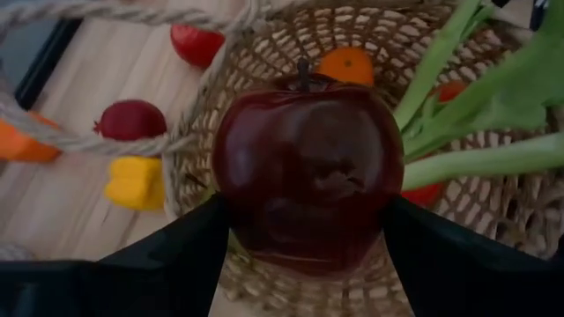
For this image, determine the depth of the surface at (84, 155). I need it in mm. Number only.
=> 431
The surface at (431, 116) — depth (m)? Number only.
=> 0.188
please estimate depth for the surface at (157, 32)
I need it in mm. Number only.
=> 482
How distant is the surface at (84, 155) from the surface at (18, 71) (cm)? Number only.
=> 18.6
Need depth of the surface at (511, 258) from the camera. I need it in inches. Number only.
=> 2.4
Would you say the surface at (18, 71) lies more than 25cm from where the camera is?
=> Yes.
